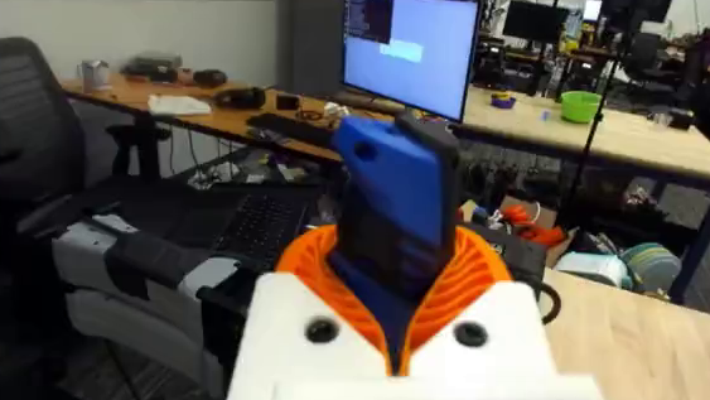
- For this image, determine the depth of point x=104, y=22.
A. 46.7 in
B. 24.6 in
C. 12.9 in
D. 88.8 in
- D
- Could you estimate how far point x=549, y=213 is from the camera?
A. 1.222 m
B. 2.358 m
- A
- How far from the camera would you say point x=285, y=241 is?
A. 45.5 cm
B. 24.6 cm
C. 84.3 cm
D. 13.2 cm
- C
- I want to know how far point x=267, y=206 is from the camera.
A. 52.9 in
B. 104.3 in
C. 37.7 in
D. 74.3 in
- C
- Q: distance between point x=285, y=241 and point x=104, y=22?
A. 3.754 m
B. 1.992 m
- B
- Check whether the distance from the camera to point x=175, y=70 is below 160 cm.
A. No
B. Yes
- A
